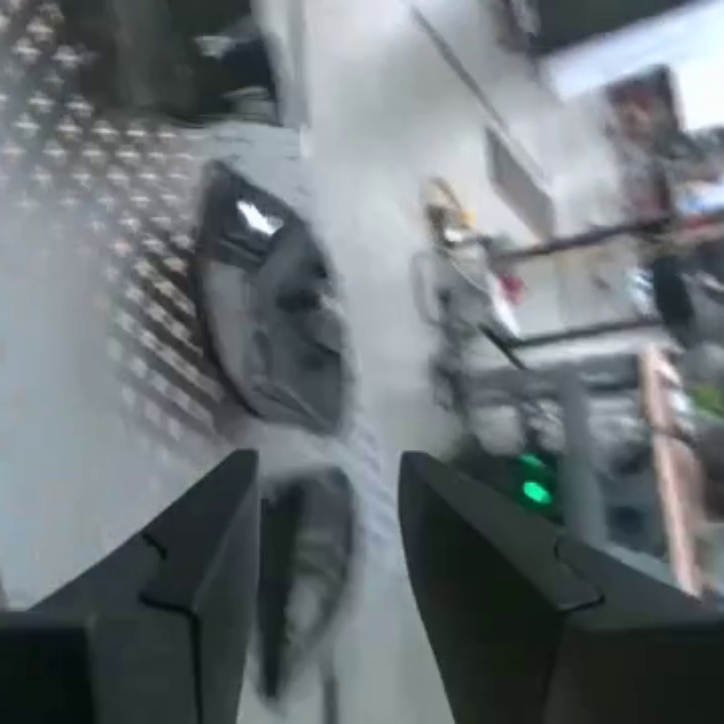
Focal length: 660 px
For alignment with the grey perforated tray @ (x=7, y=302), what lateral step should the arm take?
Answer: left by 8.4 centimeters
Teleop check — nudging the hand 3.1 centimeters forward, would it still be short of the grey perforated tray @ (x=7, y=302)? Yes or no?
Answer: yes
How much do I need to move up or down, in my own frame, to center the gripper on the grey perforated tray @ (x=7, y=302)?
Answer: up by 1.1 centimeters
